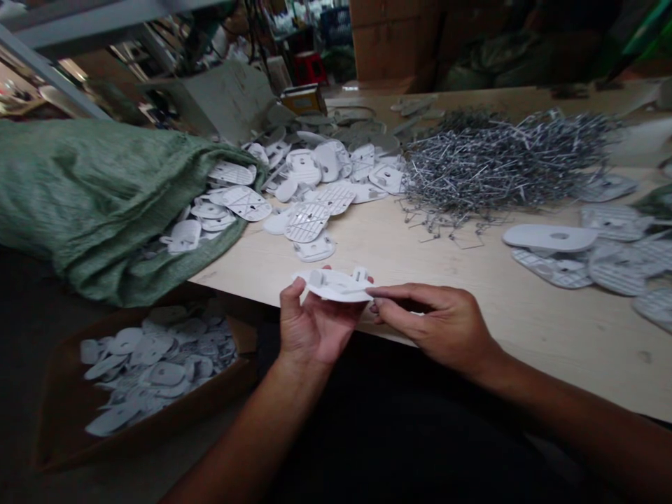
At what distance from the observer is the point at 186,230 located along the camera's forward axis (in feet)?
1.822

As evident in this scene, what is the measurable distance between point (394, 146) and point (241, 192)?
45.6 centimetres

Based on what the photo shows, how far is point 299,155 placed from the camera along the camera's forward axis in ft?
1.999

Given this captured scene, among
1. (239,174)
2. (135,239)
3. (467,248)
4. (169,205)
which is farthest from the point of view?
(239,174)

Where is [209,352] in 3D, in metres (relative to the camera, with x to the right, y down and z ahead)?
(-0.465, 0.490, 0.828)

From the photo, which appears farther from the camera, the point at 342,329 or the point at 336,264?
the point at 336,264

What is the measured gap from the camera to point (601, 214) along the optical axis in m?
0.416

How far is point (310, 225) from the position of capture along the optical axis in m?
0.501

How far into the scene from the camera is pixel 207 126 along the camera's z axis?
2.344ft

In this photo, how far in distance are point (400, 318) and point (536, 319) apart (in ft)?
0.912

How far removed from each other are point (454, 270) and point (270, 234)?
0.408m

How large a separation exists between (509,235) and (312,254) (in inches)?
15.15

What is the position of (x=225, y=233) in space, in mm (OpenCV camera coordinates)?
(-266, -58, 545)

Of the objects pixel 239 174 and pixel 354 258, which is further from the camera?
pixel 239 174

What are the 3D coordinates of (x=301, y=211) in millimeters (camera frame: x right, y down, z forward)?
(-78, -125, 519)

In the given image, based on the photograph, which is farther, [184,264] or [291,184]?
[291,184]

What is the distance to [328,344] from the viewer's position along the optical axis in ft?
0.848

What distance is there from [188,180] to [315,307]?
1.756 feet

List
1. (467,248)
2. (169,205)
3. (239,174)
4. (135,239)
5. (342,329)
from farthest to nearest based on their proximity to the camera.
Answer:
(239,174) → (169,205) → (135,239) → (467,248) → (342,329)

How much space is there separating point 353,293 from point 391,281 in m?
0.182

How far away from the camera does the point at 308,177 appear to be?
0.612 meters

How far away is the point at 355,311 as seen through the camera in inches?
11.70

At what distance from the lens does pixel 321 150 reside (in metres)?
0.601
